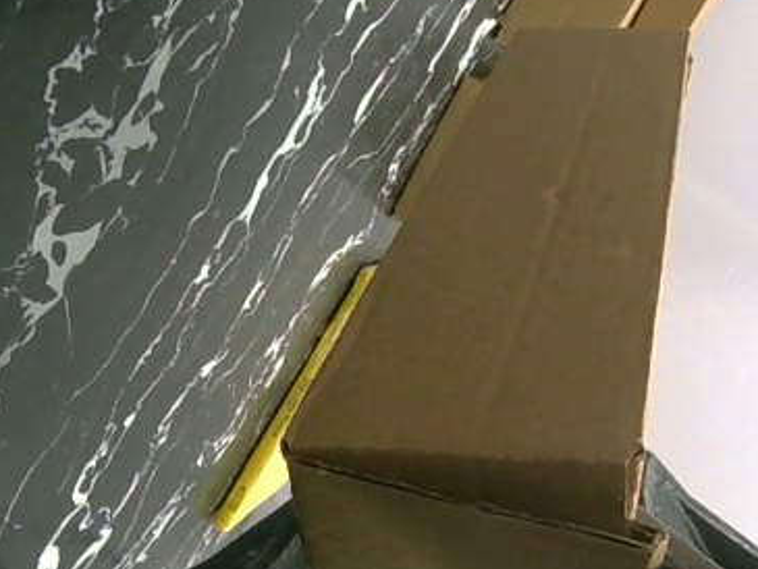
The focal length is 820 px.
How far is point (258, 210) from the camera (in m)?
0.313
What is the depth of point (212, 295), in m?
0.323
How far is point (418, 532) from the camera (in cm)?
11.2
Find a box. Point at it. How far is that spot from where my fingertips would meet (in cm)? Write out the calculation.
Where the fingertips would meet: at (467, 510), depth ≈ 14.9 cm
Box: at (466, 441), depth ≈ 10.6 cm
Forward = object depth - fingertip depth = 10.6 - 14.9 = -4.3 cm
Right of the fingertips ≈ 0.0 cm
Down from the fingertips ≈ -1.4 cm
Total distance = √(forward² + right² + down²) = √((-4.3)² + 0.0² + (-1.4)²) = 4.5 cm
